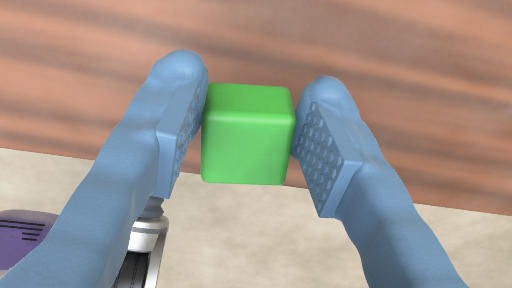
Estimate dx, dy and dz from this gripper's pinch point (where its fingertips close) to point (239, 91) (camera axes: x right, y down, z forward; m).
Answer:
(-0.004, -0.004, 0.000)

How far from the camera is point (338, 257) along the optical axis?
1477 millimetres

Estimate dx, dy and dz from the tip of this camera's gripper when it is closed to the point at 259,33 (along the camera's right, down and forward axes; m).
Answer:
(0.003, -0.033, 0.035)

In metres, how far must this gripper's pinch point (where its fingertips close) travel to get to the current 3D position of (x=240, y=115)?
0.01

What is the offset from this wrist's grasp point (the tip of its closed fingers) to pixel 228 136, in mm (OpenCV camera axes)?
(-7, 11, -7)

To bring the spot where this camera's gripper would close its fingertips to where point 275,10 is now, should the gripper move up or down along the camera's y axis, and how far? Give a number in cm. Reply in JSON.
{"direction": "up", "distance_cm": 4.1}

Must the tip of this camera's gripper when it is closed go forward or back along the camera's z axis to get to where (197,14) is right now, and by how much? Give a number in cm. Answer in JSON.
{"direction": "forward", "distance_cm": 2.9}

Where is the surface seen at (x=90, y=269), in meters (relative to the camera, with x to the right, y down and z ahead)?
(-0.027, 0.021, 0.067)

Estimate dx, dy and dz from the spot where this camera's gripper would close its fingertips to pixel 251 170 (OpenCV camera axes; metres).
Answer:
(0.000, 0.022, 0.002)

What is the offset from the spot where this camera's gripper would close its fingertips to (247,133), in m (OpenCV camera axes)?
(-0.001, 0.010, -0.007)

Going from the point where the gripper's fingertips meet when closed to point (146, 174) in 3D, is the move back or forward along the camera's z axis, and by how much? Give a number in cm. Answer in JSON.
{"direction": "back", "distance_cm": 4.4}

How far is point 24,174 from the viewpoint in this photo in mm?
1173

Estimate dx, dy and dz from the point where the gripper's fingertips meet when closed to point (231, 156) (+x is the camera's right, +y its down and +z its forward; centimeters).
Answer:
(-0.6, 1.7, -0.2)

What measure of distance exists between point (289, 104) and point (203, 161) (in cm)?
3.4

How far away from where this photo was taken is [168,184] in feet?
0.34

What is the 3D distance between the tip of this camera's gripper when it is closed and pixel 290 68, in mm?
53

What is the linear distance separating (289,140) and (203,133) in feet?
0.09

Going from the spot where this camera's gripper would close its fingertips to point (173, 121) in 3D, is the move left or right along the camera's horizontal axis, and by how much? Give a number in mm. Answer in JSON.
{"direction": "left", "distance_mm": 18}

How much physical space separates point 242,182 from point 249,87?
3.3 centimetres

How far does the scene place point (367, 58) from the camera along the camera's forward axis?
18.0cm
